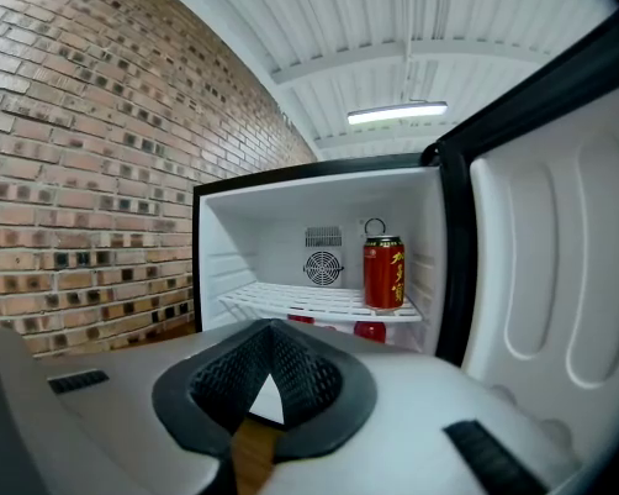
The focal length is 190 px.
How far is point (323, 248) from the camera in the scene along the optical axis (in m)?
0.45

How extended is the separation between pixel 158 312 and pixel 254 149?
1.12 metres

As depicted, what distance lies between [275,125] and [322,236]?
1.44 meters

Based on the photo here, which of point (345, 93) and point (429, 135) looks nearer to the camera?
point (345, 93)

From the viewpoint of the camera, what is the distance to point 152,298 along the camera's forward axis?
0.54 metres

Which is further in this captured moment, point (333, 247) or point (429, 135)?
point (429, 135)

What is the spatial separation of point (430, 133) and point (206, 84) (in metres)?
3.12

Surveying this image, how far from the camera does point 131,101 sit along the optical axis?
353mm

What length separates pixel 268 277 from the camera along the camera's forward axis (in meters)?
0.48

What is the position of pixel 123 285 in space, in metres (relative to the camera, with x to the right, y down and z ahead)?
(-0.603, 0.145, 0.432)

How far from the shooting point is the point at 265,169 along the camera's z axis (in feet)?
4.22

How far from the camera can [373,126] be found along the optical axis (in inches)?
97.73

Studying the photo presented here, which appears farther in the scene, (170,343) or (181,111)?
(181,111)

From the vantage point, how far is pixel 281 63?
1.28 meters

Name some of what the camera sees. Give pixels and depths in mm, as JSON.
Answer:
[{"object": "red can", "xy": [381, 273], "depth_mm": 279}]

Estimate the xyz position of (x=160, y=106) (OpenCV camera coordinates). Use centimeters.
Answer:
(-56.9, -55.7, 46.9)

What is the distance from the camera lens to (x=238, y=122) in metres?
0.94

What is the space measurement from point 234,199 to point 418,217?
0.980 feet
